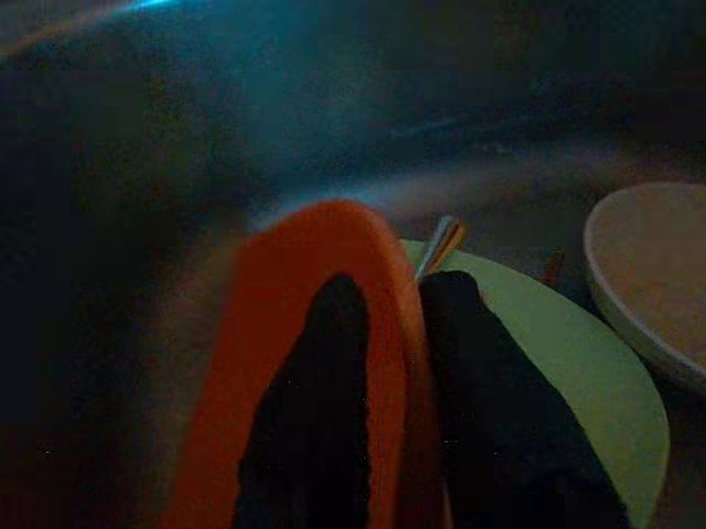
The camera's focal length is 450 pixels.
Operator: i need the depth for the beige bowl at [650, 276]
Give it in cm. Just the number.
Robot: 27.1
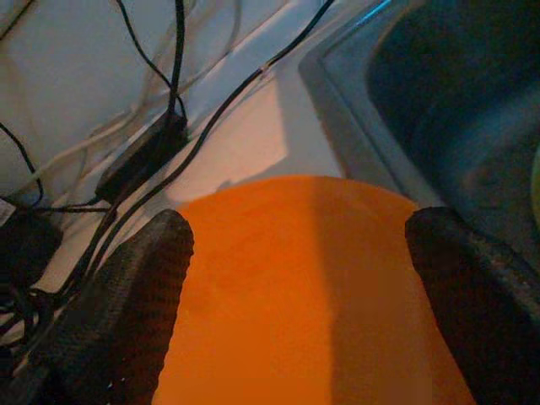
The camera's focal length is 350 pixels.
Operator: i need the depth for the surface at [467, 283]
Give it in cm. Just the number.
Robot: 7.4
